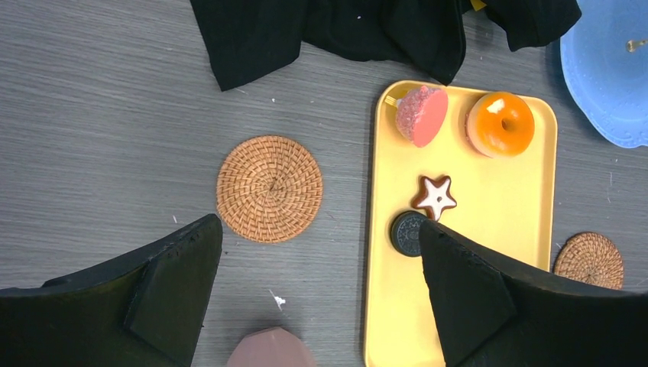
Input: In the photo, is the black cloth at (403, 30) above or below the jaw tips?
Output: The black cloth at (403, 30) appears above the jaw tips in the photo.
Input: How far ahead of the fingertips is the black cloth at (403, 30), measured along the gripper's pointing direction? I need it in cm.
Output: About 21.7 cm along the axis.
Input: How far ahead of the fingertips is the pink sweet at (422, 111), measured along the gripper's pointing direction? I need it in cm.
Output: About 15.1 cm along the axis.
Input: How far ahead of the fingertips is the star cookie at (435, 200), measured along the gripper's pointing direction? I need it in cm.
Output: About 12.1 cm along the axis.
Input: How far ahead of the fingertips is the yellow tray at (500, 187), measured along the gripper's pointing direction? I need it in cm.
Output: About 15.1 cm along the axis.
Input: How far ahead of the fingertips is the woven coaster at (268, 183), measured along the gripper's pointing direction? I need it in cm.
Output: About 11.2 cm along the axis.
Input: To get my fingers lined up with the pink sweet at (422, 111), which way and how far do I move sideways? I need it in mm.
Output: Best guess: 88 mm to the right.
